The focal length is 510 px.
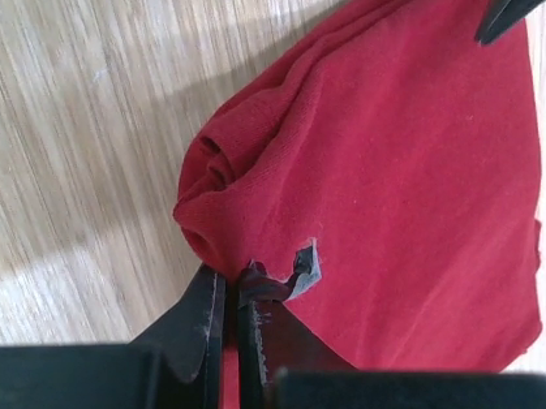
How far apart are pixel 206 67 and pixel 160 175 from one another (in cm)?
4.3

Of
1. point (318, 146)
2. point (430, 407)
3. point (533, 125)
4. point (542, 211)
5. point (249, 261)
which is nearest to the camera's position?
point (430, 407)

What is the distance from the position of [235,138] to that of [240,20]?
0.175 ft

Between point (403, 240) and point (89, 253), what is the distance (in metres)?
0.140

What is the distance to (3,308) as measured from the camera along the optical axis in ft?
0.550

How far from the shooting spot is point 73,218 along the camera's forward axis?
0.174 m

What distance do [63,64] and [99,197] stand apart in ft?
0.151

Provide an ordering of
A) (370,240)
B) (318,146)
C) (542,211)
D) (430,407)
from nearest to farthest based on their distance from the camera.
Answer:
(430,407)
(318,146)
(370,240)
(542,211)

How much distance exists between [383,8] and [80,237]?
5.93 inches

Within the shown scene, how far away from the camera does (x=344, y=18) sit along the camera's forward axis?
20.8 centimetres

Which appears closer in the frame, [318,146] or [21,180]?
[21,180]

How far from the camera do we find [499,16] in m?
0.152

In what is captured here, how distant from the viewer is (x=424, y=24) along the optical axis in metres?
0.217

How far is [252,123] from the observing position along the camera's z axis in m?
0.175

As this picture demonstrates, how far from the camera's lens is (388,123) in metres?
0.220

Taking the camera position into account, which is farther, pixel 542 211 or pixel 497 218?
pixel 542 211

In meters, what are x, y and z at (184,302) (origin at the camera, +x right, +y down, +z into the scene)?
(-0.019, 0.021, 0.109)

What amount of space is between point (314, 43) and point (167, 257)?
102 mm

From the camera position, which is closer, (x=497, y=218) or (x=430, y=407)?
(x=430, y=407)

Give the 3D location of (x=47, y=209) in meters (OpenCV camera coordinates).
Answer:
(-0.076, 0.002, 0.168)

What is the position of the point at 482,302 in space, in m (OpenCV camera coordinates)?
(0.116, 0.054, 0.287)

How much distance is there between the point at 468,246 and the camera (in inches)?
10.07

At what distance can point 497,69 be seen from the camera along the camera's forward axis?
0.781ft
